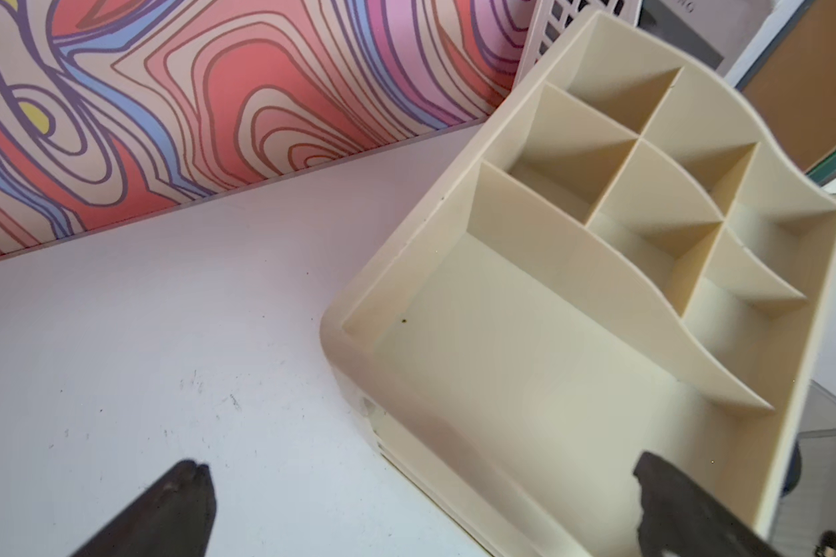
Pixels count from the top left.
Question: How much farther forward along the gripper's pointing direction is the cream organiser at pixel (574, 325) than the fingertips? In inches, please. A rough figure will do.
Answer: 4 in in the pointing direction.

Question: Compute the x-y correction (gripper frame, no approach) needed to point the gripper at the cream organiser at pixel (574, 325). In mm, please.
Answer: Go 71 mm to the right and 39 mm down.

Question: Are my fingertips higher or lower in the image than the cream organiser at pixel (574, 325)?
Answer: The fingertips are lower in the image.

